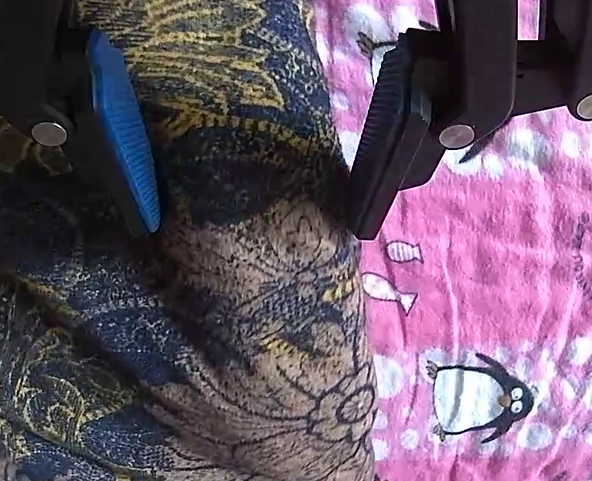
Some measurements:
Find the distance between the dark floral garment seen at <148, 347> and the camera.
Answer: That's 137 millimeters.
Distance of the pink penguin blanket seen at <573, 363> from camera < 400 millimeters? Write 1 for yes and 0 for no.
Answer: 1
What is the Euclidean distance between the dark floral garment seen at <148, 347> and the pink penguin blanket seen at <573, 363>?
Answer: The distance is about 180 millimeters.
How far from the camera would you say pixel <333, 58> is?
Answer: 155 millimeters from the camera.
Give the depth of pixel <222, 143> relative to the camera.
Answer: About 111 millimeters.
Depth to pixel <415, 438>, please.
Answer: Around 207 millimeters.
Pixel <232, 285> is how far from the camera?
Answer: 122 millimeters from the camera.
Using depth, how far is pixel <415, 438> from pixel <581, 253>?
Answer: Best guess: 115 millimeters.
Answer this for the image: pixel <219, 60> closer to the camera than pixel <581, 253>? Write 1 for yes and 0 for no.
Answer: 1
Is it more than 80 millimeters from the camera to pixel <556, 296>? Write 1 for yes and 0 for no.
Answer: 1
